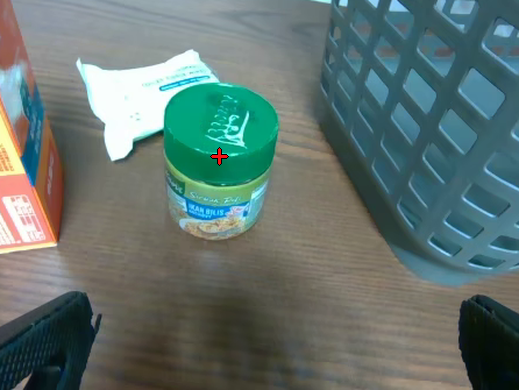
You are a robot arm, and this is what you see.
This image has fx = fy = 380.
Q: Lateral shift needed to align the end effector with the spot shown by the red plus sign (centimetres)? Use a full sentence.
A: For the fingers to line up with the spot shown by the red plus sign, the hand should shift 2.9 cm to the left.
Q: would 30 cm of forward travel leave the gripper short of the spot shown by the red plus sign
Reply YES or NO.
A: NO
